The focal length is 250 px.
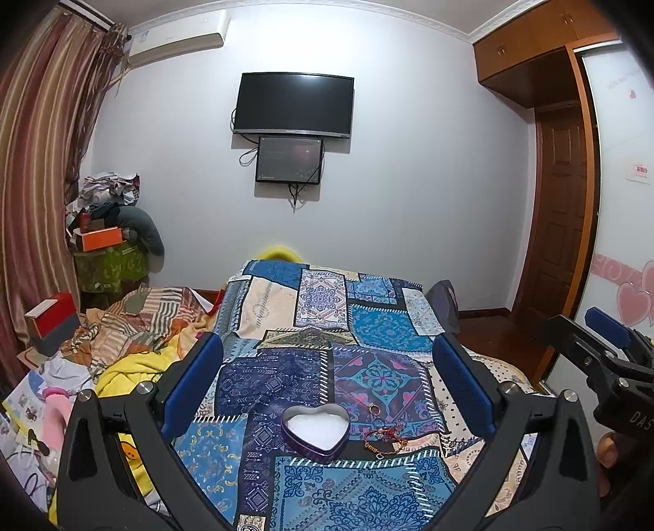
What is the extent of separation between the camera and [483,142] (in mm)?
1541

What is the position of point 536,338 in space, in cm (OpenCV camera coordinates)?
(173.7, 62.4, 149.4)

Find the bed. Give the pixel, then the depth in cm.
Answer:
[287, 294], 83.9 cm

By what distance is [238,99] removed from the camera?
4.134 feet

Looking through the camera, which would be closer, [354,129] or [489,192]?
[354,129]

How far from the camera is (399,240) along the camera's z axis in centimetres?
169.4

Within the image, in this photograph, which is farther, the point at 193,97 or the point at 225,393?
the point at 193,97

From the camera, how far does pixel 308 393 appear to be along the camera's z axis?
397mm

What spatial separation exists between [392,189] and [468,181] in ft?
2.11

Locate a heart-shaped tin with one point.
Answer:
(316, 427)

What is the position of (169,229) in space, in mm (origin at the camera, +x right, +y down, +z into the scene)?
(-1115, -236, 1497)

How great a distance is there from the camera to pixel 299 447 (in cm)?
27.0

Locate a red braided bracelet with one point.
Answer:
(384,436)

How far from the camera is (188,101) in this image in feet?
4.16

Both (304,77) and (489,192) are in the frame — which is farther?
(489,192)

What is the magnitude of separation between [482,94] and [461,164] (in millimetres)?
737

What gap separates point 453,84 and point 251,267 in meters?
1.94

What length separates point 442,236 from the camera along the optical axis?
5.637 feet

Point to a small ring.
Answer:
(374, 409)

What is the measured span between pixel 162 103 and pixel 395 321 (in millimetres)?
1995

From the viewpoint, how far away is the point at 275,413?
0.34 m
